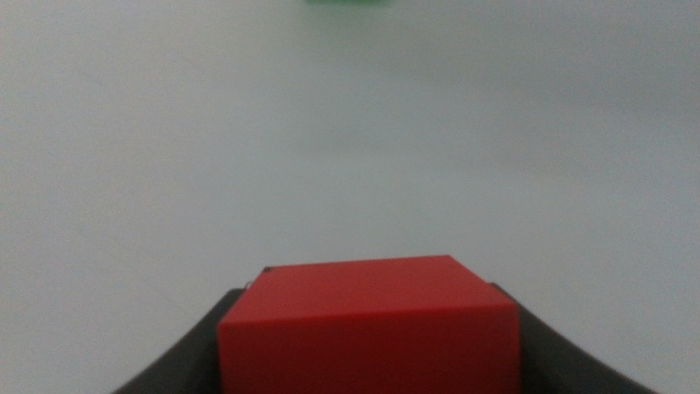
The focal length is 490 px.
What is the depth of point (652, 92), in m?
0.30
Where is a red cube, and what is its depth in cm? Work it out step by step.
Pixel: (397, 326)
Opposite edges: (219, 325), (517, 325)
Span in the image = 517 - 219 = 298 px
True span ~ 5.7 cm
Distance from the camera = focal length * true span / span in the image = 490 * 5.7 / 298 = 9.4 cm
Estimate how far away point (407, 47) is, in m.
0.28
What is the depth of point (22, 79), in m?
0.25
